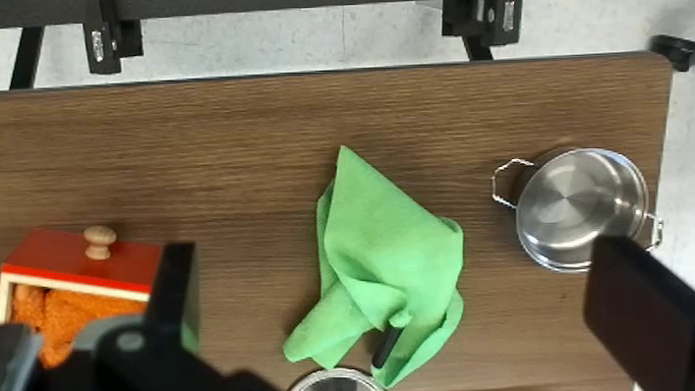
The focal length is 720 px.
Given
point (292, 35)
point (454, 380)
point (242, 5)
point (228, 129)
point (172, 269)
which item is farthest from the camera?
point (292, 35)

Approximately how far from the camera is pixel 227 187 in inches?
22.17

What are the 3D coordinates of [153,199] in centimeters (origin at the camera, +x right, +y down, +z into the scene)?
(-15.4, 0.4, 56.1)

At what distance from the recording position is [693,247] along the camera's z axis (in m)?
1.391

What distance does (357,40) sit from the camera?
1223mm

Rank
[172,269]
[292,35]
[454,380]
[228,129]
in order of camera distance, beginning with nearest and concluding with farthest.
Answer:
1. [172,269]
2. [228,129]
3. [454,380]
4. [292,35]

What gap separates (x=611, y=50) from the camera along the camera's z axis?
4.114 ft

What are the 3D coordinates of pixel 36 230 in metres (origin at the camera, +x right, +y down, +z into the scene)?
(-0.249, 0.028, 0.557)

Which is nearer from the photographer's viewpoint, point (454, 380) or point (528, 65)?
point (528, 65)

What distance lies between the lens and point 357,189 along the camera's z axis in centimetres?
52.6

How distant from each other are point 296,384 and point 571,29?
33.86 inches

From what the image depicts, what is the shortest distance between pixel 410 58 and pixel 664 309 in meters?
1.125

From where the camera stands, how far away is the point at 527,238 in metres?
0.575

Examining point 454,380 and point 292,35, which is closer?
point 454,380

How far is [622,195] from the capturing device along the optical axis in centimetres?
57.0

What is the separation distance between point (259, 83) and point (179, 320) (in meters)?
0.436

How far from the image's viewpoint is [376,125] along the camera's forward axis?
557mm

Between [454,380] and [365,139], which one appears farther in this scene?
[454,380]

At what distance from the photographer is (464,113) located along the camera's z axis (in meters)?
0.561

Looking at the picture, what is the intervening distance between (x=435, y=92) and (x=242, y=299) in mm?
229

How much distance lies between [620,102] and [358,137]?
0.200 meters

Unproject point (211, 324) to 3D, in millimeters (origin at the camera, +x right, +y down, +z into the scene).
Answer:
(-115, 109, 600)
